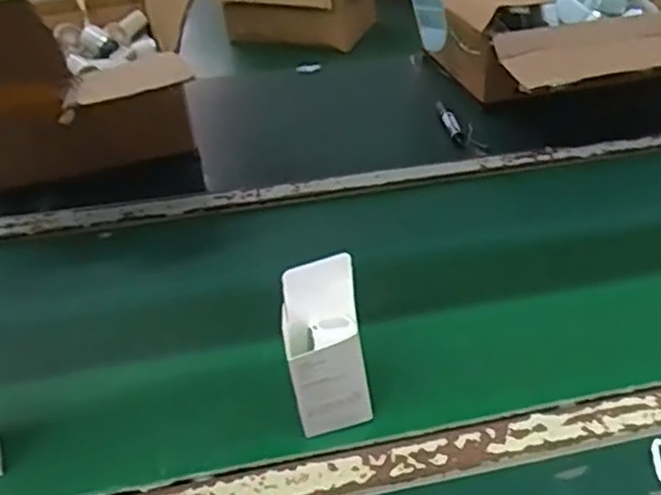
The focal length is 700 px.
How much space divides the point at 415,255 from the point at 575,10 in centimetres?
49.9

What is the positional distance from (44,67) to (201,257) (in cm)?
37.3

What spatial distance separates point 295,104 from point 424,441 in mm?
750

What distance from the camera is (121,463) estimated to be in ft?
2.071

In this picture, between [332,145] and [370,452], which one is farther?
[332,145]

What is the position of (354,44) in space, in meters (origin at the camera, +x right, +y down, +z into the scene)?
(0.104, -0.819, 2.875)

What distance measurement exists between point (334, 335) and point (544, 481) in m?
0.212

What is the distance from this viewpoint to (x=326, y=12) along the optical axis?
8.960 feet

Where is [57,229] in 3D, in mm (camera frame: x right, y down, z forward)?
(-324, -19, 868)

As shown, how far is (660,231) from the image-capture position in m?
0.847

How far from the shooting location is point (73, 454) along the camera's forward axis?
62.6 cm

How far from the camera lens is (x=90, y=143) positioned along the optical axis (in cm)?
84.7

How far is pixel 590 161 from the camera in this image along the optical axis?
92.7 cm

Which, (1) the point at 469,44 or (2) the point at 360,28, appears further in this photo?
(2) the point at 360,28

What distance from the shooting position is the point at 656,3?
1.058 m

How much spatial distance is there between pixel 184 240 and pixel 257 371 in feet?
0.743

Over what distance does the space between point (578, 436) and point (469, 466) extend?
101 mm

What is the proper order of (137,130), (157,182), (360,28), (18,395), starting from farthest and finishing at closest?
(360,28), (157,182), (137,130), (18,395)

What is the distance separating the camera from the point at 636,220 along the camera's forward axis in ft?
2.821

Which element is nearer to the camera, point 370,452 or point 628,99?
point 370,452

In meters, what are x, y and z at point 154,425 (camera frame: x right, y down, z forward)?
(-0.163, 0.167, 0.658)

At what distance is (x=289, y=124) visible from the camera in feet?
3.947

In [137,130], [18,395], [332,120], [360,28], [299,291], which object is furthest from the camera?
[360,28]
